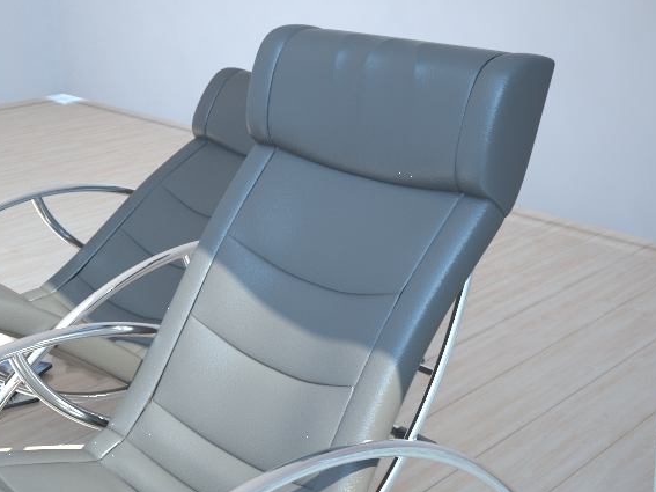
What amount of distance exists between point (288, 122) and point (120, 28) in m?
5.02

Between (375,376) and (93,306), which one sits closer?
(375,376)

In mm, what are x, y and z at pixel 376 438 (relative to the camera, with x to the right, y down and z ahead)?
(91, 356, 1934)

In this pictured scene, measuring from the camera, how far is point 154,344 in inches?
92.6

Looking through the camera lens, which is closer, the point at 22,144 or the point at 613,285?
the point at 613,285

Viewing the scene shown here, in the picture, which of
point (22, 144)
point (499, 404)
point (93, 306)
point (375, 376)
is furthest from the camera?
point (22, 144)

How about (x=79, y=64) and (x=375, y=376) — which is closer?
(x=375, y=376)

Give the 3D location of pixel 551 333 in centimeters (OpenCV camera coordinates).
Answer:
(81, 32, 371)

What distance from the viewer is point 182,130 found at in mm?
6785

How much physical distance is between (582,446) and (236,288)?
127 centimetres

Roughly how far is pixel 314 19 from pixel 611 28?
188 cm

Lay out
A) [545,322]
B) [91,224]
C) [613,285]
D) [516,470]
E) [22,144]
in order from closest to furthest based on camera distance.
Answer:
1. [516,470]
2. [545,322]
3. [613,285]
4. [91,224]
5. [22,144]

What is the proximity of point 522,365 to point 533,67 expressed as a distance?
1706 mm

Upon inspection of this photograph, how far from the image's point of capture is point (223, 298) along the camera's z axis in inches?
90.5

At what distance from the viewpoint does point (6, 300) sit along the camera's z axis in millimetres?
2430

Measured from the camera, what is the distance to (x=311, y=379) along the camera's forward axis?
2.10 metres

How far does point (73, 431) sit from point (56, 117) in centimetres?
445

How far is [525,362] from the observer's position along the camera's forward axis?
3.50 metres

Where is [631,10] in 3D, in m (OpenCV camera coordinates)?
(1.29, -1.00, 4.26)

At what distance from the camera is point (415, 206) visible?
6.93ft

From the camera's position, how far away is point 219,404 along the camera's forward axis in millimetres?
2221

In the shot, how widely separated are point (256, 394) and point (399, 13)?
3.41 m

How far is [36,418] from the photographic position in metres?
3.24
